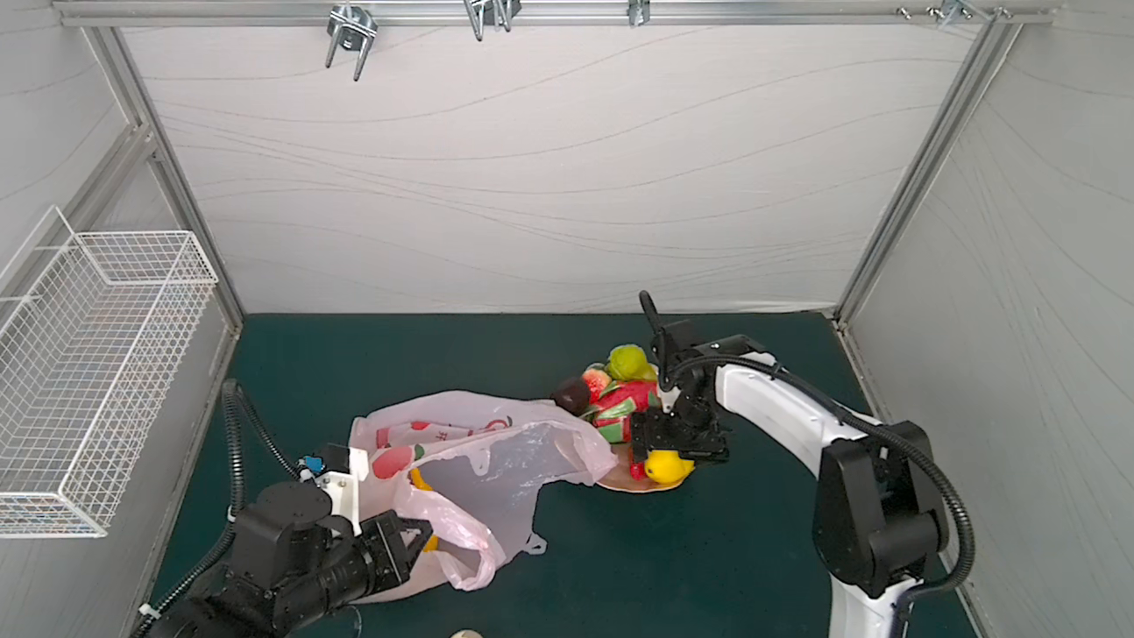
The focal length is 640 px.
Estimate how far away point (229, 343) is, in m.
1.253
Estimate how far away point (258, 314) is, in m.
1.273
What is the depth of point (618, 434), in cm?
99.1
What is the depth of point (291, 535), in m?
0.481
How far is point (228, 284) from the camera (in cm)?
119.4
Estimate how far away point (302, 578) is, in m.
0.506
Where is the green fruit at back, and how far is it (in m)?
(627, 364), 1.032 m
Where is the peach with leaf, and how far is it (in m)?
(596, 379), 1.023 m
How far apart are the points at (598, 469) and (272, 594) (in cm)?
49.6
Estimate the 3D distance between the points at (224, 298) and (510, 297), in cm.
54.4
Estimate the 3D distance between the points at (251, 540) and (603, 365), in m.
0.680
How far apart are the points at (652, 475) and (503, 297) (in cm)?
51.9
